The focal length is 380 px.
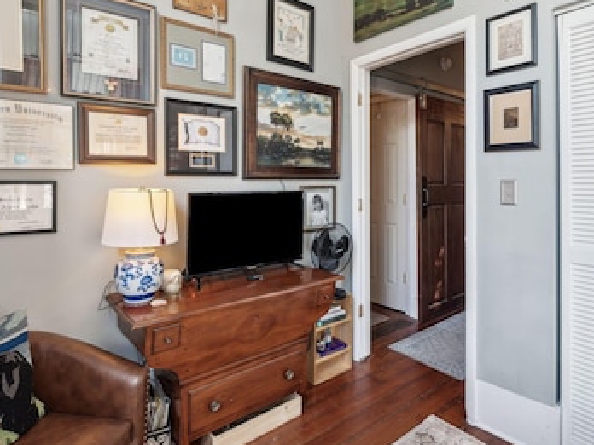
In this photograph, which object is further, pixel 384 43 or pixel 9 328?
pixel 384 43

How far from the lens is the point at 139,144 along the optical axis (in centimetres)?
203

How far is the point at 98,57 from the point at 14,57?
31 cm

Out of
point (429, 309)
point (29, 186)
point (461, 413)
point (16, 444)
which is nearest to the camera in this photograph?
point (16, 444)

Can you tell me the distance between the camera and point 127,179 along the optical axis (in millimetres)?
2044

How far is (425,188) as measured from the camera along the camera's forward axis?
3.33 m

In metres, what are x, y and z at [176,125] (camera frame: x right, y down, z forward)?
(-0.63, -0.55, 2.12)

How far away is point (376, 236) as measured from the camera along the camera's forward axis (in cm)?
384

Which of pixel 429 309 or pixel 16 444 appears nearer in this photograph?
pixel 16 444

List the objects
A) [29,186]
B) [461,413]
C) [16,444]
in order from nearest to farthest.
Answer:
[16,444] → [29,186] → [461,413]

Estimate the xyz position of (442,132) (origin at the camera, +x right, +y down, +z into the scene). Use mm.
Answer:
(1455, -902, 3475)

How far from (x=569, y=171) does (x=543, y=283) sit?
55cm

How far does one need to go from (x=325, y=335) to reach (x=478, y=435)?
3.41 ft

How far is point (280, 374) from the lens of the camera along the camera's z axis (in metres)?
2.14

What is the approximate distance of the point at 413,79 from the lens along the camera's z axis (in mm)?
3234

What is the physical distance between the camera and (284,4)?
2390 mm

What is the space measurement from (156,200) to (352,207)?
142 cm

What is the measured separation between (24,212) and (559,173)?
7.87 feet

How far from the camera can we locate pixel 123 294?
1.85m

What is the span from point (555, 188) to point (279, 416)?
5.95ft

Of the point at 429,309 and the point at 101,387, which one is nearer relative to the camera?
the point at 101,387

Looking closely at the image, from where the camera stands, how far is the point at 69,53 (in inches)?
71.9

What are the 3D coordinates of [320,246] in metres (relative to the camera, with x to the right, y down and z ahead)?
(0.19, 0.14, 2.61)
